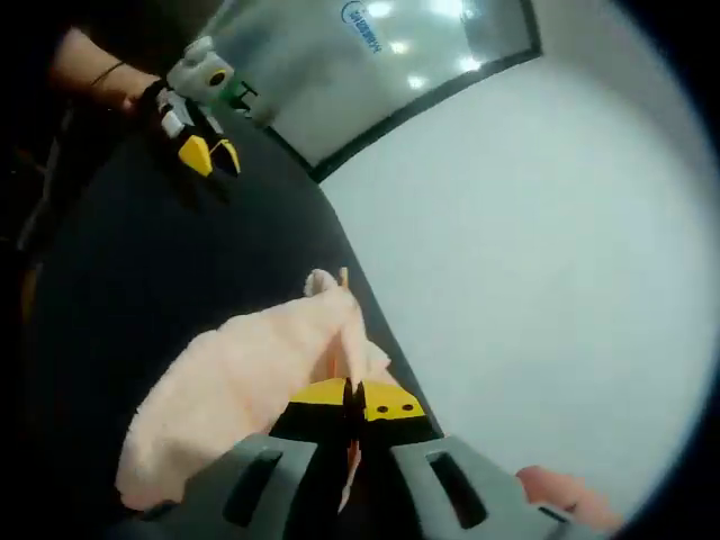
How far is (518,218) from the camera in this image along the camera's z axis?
57.1 centimetres

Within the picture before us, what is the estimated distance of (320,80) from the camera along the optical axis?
2.156 ft

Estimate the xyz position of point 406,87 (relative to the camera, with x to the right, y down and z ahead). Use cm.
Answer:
(20.4, -78.4, 78.1)

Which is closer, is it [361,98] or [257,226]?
[257,226]

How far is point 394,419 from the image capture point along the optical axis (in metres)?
0.075

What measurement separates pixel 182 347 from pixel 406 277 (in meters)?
0.634

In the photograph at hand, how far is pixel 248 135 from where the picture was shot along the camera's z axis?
54.6 centimetres

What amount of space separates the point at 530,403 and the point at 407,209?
0.706 m

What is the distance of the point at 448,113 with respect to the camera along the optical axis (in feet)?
2.710

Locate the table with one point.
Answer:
[147,270]

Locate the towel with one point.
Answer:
(242, 377)

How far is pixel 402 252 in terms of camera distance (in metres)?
0.737

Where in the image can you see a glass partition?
[371,68]

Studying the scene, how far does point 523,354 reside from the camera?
0.460m

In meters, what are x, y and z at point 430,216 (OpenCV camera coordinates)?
(0.229, -0.170, 0.726)

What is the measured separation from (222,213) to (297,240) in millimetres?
183

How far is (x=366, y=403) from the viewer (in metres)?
0.087

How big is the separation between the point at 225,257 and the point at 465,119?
3.296ft

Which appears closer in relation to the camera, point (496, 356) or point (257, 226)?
point (257, 226)

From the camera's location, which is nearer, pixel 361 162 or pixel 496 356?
pixel 496 356
